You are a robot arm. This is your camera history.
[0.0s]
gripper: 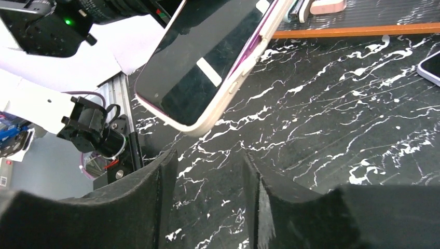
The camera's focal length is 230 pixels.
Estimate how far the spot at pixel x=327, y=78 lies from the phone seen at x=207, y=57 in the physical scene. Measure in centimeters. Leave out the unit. 34.8
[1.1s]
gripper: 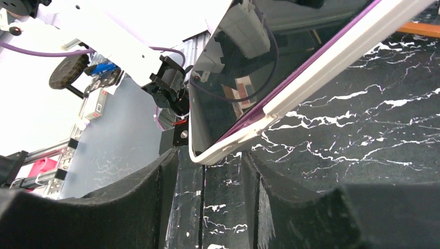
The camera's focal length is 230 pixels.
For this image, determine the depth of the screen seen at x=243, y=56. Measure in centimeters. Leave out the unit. 10.0
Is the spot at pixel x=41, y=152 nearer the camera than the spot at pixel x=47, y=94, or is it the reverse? spot at pixel x=41, y=152
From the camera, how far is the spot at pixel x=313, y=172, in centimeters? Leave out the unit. 35.5
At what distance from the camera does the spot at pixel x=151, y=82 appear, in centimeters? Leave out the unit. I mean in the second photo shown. 43.7
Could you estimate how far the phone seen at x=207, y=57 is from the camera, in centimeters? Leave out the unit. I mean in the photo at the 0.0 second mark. 13.4
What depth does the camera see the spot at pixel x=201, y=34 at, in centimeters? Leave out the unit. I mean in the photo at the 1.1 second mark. 71.9
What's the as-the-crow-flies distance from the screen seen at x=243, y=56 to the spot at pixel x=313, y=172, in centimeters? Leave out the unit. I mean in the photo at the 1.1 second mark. 30.8
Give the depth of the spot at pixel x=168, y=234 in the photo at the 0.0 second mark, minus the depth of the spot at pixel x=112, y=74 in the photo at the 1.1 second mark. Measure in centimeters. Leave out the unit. -46.0
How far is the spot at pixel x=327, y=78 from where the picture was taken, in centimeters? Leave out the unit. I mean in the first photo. 41.0
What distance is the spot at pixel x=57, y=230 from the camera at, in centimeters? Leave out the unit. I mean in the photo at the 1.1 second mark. 4.2
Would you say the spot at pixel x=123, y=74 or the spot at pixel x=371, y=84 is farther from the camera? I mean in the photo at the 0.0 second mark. spot at pixel x=123, y=74
